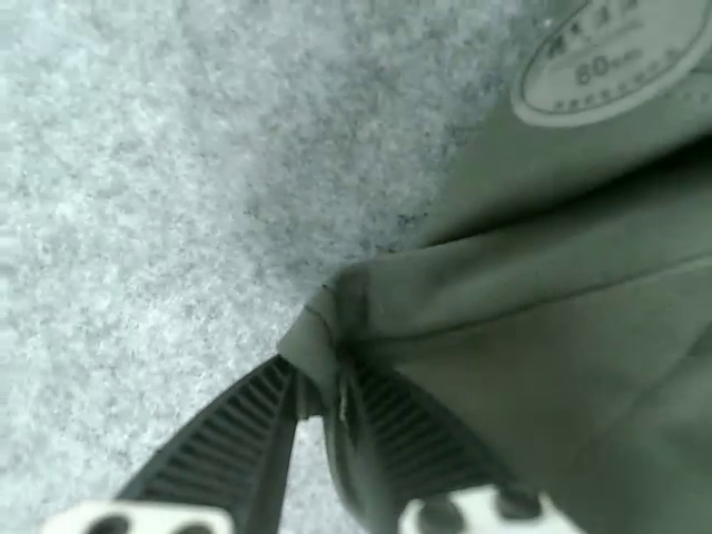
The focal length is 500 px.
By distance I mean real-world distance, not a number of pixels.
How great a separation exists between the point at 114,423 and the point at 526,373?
122 millimetres

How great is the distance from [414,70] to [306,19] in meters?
0.030

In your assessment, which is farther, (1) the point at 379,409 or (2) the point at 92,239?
(2) the point at 92,239

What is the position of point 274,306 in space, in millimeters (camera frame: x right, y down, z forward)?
(-23, 11, 142)

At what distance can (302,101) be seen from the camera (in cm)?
12.9

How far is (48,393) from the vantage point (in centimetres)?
15.2

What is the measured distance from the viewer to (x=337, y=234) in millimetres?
136

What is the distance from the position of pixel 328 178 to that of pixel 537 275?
58 mm

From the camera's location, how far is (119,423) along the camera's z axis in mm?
153

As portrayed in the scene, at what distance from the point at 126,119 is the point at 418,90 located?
0.253 ft

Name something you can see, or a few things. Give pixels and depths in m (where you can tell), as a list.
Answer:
- shirt (534, 335): 0.129 m
- round label (611, 56)

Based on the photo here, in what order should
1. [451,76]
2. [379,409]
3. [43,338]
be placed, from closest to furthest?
1. [379,409]
2. [451,76]
3. [43,338]

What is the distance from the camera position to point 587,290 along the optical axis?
0.405 ft

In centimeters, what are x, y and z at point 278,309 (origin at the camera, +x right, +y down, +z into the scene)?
(-2.1, 1.2, 14.2)

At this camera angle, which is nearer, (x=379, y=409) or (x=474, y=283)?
(x=379, y=409)

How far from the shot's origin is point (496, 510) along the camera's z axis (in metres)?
0.074

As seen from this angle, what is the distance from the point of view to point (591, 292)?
0.405 feet

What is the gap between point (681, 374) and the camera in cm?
12.6
